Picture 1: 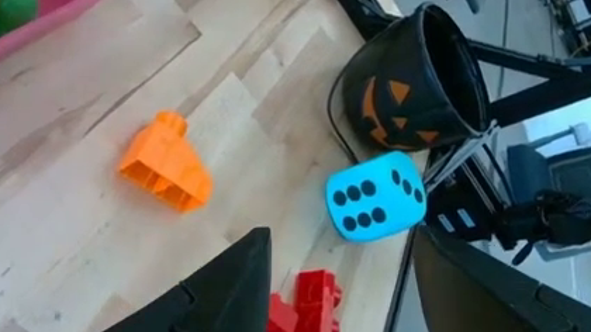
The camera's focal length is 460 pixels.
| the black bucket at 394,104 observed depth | 52.1 cm |
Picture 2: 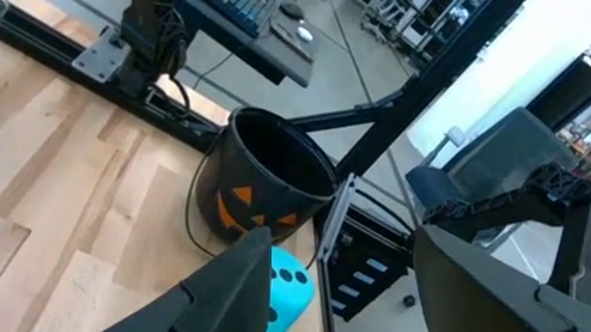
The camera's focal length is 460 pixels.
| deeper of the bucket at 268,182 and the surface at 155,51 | the surface at 155,51 |
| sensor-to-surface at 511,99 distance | 431.5 cm |
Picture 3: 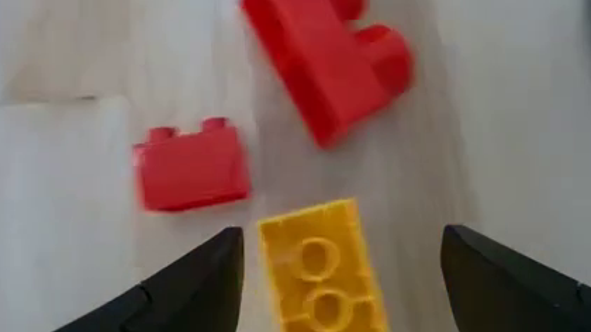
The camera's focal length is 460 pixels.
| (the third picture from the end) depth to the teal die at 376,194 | 46.0 cm |
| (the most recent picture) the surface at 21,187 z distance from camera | 15.8 cm |
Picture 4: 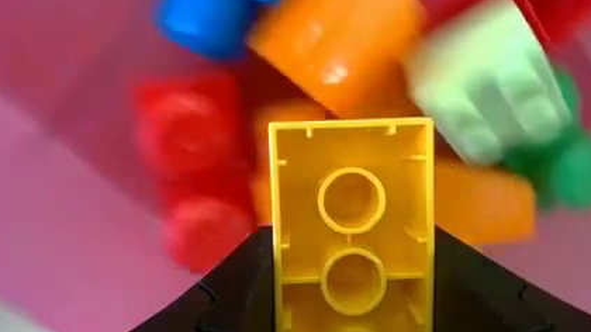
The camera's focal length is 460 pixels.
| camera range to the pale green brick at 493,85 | 11.6 cm |
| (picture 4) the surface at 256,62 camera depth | 16.0 cm |
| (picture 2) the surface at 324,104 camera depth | 371.2 cm |
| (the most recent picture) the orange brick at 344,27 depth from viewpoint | 9.9 cm |
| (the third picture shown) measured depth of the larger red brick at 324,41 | 14.0 cm |
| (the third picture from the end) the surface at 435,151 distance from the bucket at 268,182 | 236.1 cm |
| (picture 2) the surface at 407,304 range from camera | 250.1 cm |
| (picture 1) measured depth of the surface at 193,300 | 6.9 cm |
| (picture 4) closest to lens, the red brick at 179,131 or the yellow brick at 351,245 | the yellow brick |
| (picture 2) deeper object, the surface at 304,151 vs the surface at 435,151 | the surface at 435,151 |
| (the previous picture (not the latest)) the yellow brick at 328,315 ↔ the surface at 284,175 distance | 5.1 cm |
